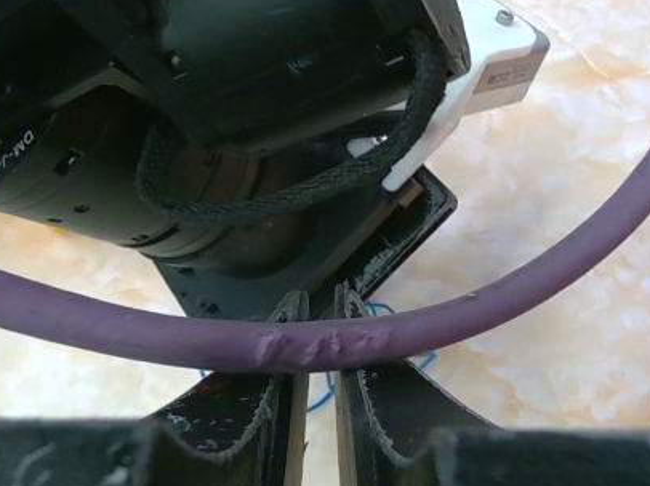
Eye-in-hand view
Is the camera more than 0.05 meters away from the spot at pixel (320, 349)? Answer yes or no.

Yes.

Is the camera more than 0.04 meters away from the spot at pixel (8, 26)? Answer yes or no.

Yes.

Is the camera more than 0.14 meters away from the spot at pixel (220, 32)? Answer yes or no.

No.

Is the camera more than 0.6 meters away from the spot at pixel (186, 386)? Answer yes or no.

No.

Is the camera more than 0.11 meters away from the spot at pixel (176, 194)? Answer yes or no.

Yes.

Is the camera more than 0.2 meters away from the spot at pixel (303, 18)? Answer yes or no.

No.

